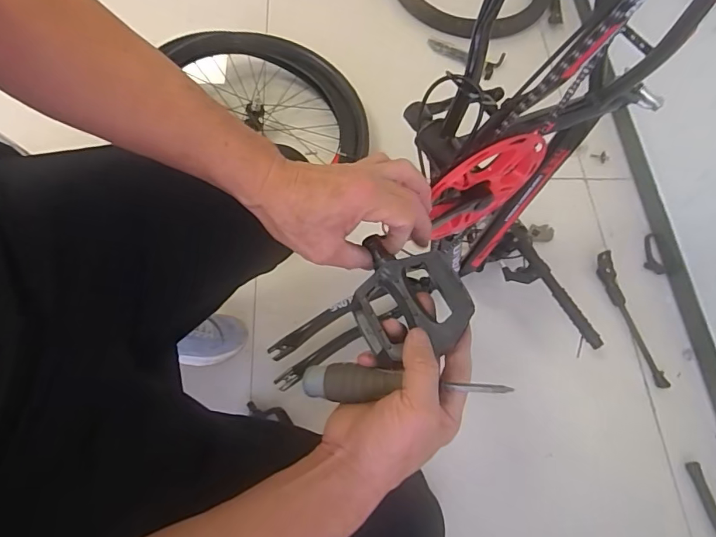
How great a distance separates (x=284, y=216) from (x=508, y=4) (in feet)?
4.262

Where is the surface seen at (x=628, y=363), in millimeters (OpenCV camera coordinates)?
(531, 185, 947)

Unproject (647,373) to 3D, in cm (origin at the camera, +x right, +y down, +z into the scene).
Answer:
(56.5, 20.5, 94.2)

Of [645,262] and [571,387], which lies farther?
[645,262]

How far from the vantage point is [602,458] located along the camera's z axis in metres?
0.862

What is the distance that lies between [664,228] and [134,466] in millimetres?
1131

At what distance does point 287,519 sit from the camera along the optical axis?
301 millimetres

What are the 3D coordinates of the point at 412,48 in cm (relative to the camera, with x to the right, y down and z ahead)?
(15.0, -61.7, 128.8)

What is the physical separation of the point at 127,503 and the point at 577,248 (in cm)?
98.8

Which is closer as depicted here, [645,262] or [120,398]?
[120,398]

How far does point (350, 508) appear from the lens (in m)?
0.317

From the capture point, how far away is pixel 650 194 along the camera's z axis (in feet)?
3.541

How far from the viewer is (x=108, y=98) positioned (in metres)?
0.302

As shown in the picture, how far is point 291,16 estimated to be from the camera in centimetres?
139.8

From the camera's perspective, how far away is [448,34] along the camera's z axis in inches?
49.76

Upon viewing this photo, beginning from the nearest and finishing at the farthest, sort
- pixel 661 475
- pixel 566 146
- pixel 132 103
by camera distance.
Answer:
1. pixel 132 103
2. pixel 566 146
3. pixel 661 475

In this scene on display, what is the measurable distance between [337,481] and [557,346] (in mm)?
752

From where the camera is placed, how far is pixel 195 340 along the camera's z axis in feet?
2.743

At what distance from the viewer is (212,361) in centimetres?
87.7

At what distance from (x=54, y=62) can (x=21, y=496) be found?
292mm

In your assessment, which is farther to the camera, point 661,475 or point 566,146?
point 661,475

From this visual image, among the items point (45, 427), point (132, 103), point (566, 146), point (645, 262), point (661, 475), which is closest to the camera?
point (132, 103)

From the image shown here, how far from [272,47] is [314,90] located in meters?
0.140
